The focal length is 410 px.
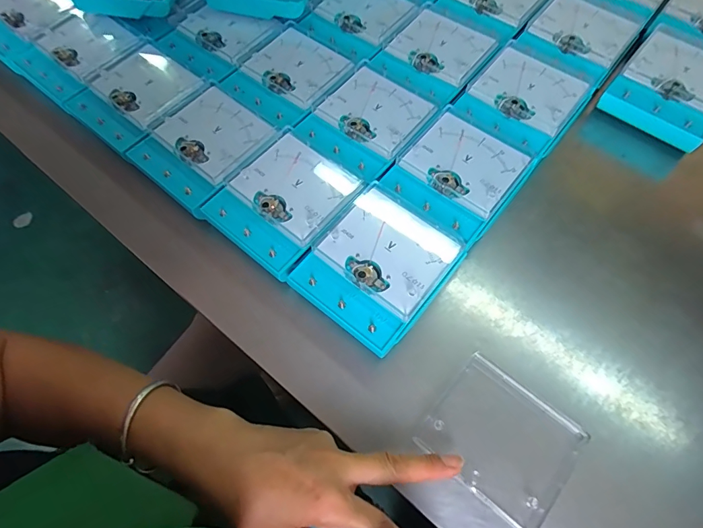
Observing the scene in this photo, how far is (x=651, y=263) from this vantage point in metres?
0.370

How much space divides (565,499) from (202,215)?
0.363 m

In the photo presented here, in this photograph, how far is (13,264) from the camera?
1.231 m

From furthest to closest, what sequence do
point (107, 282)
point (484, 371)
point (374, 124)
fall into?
point (107, 282) → point (374, 124) → point (484, 371)

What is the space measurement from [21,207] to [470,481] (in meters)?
1.559

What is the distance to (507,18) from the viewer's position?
45.0 cm

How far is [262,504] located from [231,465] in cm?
3.0

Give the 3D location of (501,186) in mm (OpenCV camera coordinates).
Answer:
(131, -68, 358)

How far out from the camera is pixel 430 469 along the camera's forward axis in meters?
0.277

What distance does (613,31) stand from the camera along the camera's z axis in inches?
17.14

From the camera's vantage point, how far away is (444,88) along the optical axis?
41.4cm

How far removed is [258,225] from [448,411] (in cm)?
21.6

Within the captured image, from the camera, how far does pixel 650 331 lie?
0.340 m

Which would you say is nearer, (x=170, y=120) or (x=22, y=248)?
(x=170, y=120)

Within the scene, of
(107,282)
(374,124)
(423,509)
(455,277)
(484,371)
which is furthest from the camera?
(107,282)

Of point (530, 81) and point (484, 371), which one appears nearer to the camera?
point (484, 371)

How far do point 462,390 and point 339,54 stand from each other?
0.353m

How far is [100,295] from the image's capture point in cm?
120.8

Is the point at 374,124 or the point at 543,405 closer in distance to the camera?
the point at 543,405

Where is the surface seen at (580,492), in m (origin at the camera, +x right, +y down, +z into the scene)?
(0.161, 0.161, 0.288)

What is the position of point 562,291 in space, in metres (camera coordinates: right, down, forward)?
(0.184, 0.024, 0.357)

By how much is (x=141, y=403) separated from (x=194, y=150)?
0.226 meters

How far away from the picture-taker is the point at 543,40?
0.435 m
